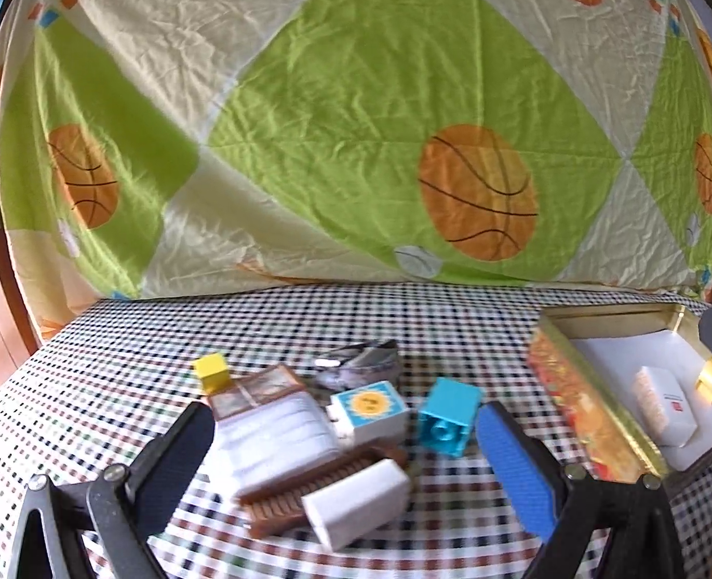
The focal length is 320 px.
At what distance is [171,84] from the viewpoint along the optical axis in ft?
0.874

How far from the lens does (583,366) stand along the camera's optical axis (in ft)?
0.581

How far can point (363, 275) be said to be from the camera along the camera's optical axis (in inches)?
16.11

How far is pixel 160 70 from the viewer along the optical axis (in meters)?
0.254

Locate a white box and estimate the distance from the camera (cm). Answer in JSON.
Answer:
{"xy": [357, 502], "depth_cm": 11.7}

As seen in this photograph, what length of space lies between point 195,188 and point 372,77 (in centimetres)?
24.0

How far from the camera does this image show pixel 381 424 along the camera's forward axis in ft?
0.568

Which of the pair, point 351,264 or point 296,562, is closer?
point 296,562

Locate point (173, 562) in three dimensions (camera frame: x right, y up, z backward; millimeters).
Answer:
(-97, -143, -100)

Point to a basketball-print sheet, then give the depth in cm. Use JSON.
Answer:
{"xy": [353, 140], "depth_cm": 30.6}

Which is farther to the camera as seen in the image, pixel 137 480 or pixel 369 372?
pixel 369 372

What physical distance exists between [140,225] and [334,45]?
0.318 m

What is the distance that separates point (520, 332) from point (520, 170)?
0.184 metres

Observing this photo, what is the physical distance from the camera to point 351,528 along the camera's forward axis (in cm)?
11.5

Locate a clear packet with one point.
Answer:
[270,439]

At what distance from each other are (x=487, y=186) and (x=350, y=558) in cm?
35.9

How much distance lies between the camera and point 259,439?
6.63 inches

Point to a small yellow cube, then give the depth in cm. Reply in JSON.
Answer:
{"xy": [212, 369], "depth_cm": 21.6}

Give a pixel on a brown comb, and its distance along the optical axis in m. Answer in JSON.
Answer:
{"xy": [301, 489], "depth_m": 0.145}

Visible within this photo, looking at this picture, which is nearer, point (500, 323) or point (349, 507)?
point (349, 507)

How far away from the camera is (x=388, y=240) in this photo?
1.206ft

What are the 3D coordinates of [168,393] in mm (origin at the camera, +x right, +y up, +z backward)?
(-160, -86, -227)

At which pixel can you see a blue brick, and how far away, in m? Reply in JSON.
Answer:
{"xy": [448, 418], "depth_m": 0.170}
